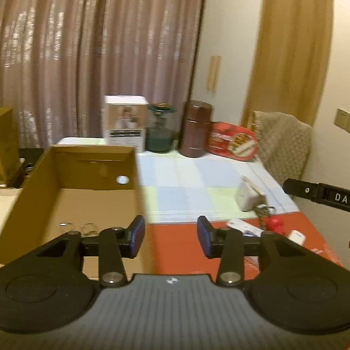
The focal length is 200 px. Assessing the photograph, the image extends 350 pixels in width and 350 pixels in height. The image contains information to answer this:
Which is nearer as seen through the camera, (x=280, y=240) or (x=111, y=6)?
(x=280, y=240)

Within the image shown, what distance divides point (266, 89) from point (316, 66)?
0.384 meters

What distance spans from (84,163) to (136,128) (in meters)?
0.250

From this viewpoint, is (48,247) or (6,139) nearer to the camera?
(48,247)

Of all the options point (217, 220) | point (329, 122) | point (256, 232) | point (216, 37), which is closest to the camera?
point (256, 232)

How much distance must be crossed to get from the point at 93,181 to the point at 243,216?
1.301 ft

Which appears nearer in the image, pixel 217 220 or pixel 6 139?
pixel 217 220

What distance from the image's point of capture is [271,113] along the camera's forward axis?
2.631ft

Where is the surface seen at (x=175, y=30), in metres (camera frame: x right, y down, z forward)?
(0.014, -1.102, 1.244)

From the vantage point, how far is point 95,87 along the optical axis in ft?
4.328

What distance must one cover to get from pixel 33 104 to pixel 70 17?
2.506 ft

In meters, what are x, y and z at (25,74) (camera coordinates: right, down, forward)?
(-1.182, -0.788, 1.110)

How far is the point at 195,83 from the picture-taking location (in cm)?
137.9

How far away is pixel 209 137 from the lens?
2.510 feet

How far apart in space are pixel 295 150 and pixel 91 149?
3.105 feet

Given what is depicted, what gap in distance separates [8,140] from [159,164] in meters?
0.966

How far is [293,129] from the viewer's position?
2.782 feet

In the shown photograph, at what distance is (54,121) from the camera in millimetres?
1414

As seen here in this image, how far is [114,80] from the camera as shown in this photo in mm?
1382

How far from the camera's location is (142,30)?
1182 millimetres

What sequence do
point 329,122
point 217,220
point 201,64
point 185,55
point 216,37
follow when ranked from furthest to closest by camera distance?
point 185,55, point 201,64, point 216,37, point 329,122, point 217,220

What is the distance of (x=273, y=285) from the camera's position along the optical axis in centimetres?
5.2

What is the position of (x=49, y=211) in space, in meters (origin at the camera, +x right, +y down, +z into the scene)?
(-0.287, 0.085, 0.391)
